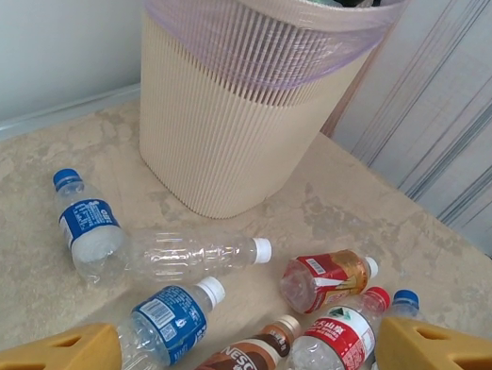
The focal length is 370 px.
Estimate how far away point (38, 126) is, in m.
0.54
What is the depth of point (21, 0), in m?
0.49
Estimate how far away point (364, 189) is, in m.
0.65
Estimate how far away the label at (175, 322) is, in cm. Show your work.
True span ≈ 5.9 cm
Edge pixels: (155, 294), (192, 346)
Span in the image = √((192 - 155)² + (346 - 294)²) = 64 px
Depth = focal length × true span / span in the image = 370 × 5.9 / 64 = 34.1 cm
